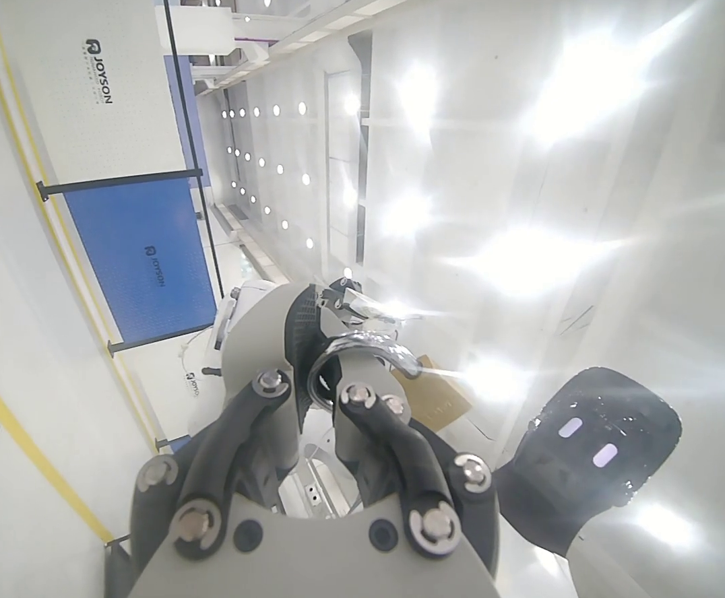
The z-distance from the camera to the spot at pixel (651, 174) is 13.9 feet.
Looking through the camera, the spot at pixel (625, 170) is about 14.6 feet away.
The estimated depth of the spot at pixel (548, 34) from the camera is 15.1 feet.
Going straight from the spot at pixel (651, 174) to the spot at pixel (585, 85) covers 4.8 feet.
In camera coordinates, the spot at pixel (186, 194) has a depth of 8.5 feet.
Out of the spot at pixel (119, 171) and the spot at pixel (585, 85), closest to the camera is the spot at pixel (119, 171).
